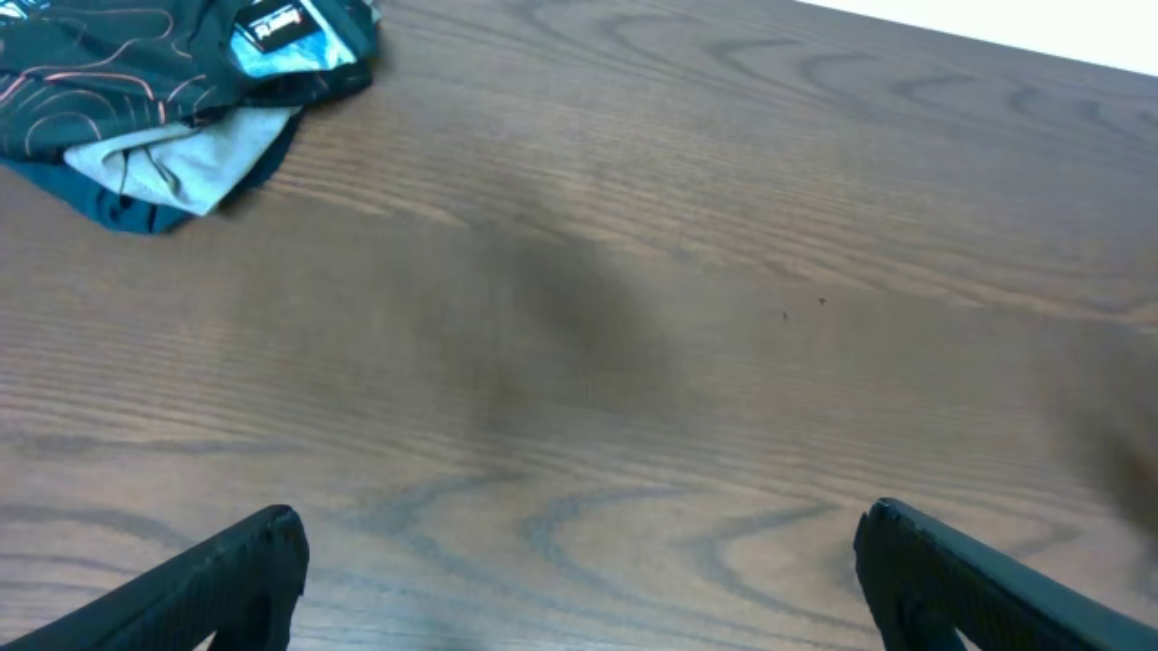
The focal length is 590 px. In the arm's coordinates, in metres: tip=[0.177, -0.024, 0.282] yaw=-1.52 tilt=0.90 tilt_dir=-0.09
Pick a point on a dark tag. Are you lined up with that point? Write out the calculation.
Dark tag: pixel (279, 29)
Going straight down, the gripper lands at: (496, 577)
Error right in the image ≈ -0.174 m
Error up in the image ≈ 0.333 m
Image right, in the arm's axes = (cos(yaw), sin(yaw)) = (cos(-1.52), sin(-1.52)) = (0.051, -0.999)
Image up, in the arm's axes = (-sin(yaw), cos(yaw)) = (0.999, 0.051)
Move = error right × image right + error up × image up = -0.174 × (0.051, -0.999) + 0.333 × (0.999, 0.051) = (0.324, 0.191) m
New position = tip + move = (0.177, -0.024) + (0.324, 0.191) = (0.501, 0.167) m
Length of the move = √(0.324² + 0.191²) = 0.376 m
Lined up (within 0.02 m)? 0.376 ≥ 0.02, so no
